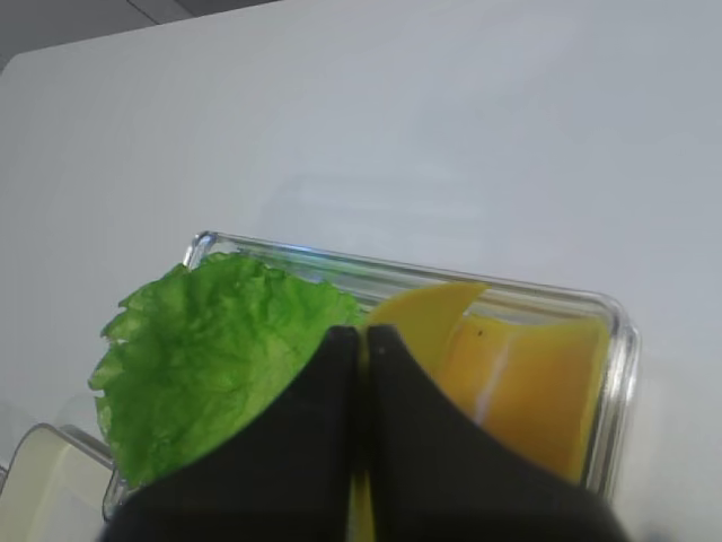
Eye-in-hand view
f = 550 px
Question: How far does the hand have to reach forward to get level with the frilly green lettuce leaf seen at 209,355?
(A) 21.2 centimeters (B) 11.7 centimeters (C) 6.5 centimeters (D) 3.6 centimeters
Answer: (B) 11.7 centimeters

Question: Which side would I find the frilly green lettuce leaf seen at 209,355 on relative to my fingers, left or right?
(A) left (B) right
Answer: (A) left

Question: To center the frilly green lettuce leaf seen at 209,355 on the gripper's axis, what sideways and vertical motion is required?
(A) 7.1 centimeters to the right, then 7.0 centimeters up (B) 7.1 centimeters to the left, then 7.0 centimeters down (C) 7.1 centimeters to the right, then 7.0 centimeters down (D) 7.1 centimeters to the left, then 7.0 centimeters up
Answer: (B) 7.1 centimeters to the left, then 7.0 centimeters down

